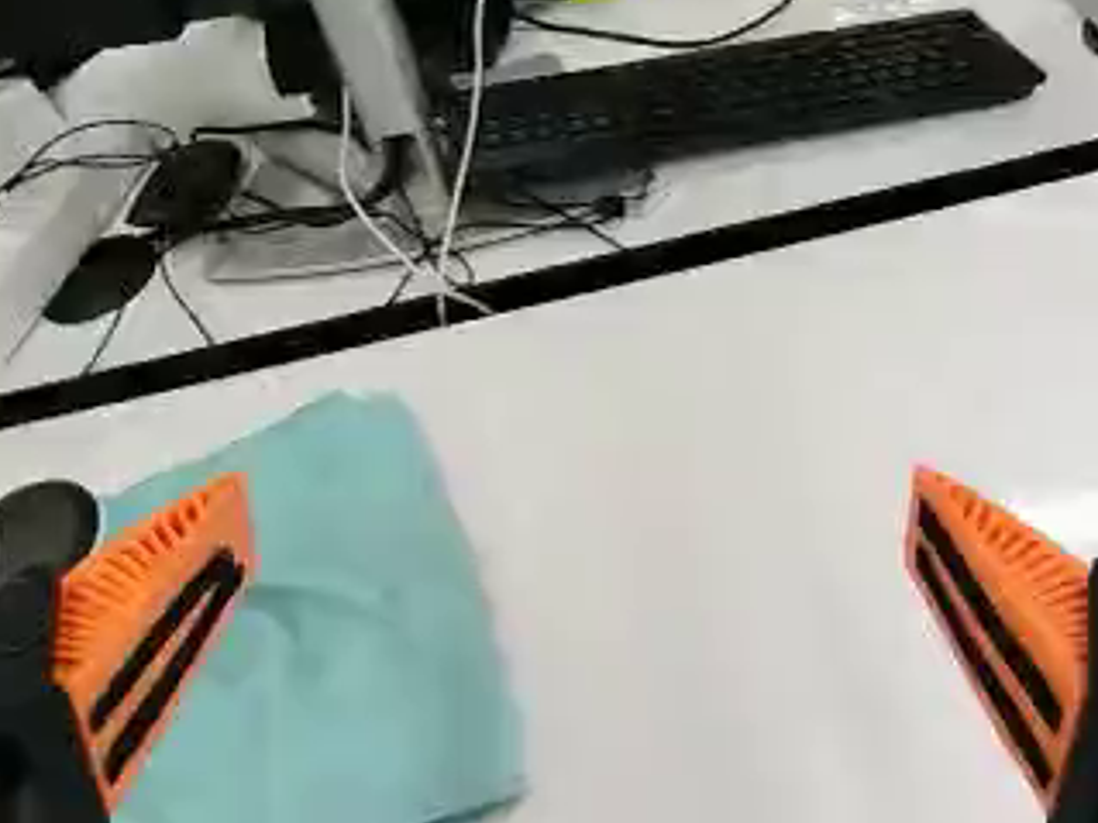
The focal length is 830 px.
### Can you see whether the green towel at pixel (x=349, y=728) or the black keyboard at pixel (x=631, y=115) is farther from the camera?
black keyboard

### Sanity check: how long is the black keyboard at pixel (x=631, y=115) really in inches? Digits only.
15.8

